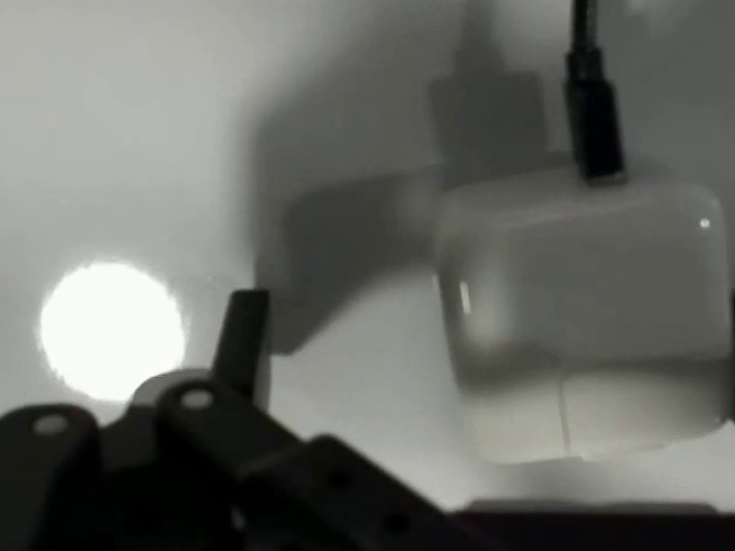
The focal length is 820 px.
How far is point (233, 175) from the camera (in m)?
0.158
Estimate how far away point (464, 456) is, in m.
0.176
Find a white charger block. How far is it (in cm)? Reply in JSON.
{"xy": [584, 273], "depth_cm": 13.1}
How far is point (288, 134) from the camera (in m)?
0.155
